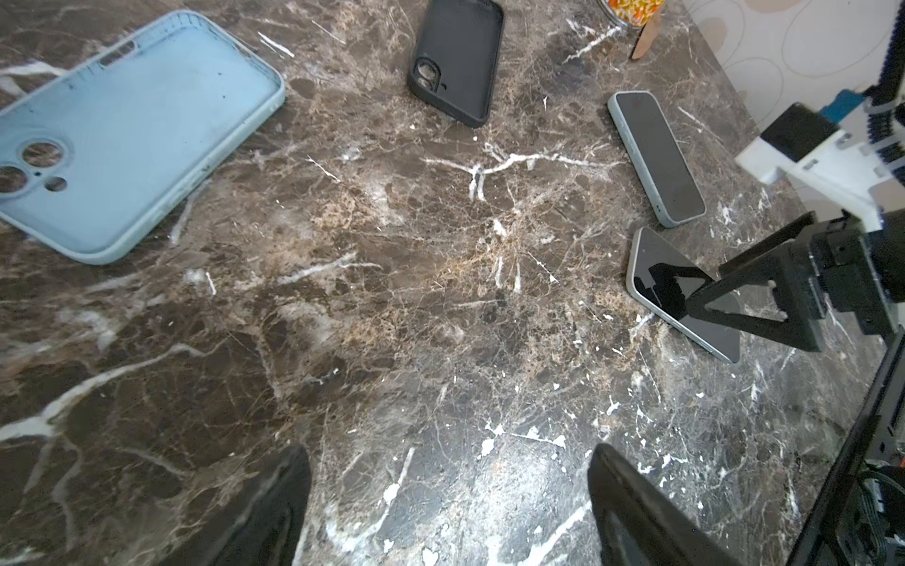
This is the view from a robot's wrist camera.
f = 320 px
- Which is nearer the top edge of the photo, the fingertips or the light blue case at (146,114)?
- the light blue case at (146,114)
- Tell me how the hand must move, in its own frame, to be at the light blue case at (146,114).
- left by 16.9 centimeters, then up by 8.7 centimeters, then forward by 14.1 centimeters
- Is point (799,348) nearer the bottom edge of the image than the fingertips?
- no
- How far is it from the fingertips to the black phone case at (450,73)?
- 28.1 centimeters
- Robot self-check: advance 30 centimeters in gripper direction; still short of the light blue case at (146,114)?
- no
